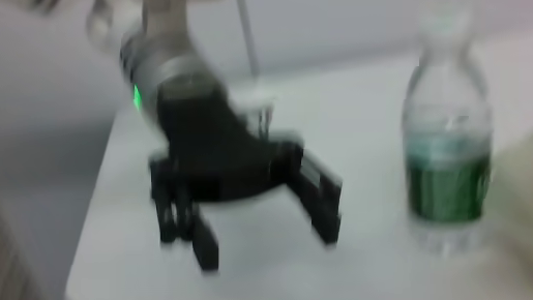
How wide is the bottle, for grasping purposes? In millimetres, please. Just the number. 58
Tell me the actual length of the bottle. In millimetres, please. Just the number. 178
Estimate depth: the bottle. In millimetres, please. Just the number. 414
